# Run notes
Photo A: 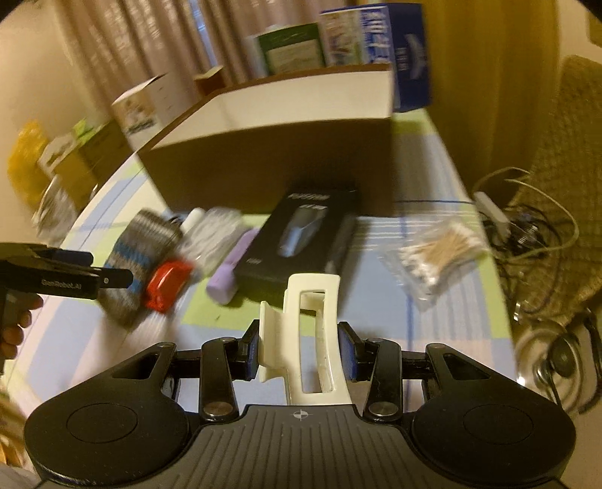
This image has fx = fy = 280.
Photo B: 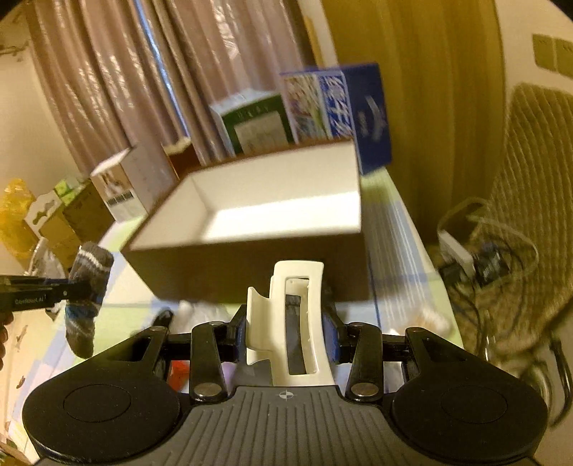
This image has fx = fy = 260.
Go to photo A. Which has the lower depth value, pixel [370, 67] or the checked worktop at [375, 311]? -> the checked worktop at [375, 311]
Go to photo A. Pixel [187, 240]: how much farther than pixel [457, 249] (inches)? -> 3.7 inches
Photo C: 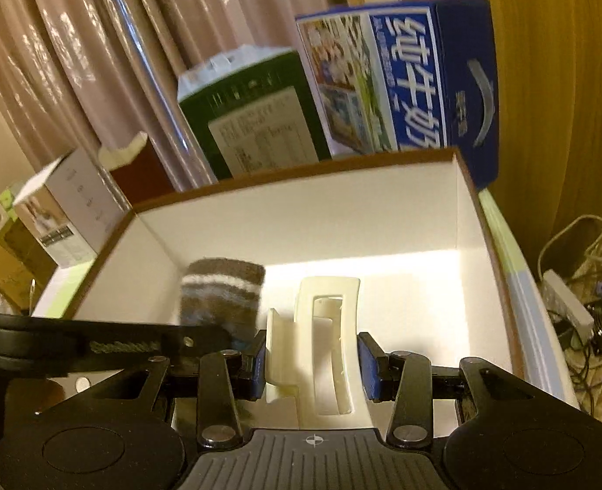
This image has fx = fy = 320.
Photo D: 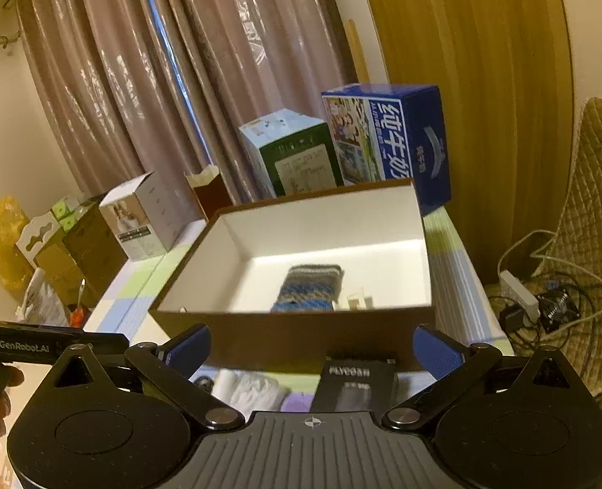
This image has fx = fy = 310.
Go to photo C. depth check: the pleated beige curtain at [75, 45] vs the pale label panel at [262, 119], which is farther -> the pleated beige curtain
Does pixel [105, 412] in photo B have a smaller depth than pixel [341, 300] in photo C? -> yes
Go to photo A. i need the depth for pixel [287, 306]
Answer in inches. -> 5.6 inches
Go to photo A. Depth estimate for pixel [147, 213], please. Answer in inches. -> 12.6 inches
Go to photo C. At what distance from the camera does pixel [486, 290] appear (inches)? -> 6.9 inches
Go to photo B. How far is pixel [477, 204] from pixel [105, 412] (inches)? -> 39.1 inches
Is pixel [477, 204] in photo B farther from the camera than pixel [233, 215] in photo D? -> yes
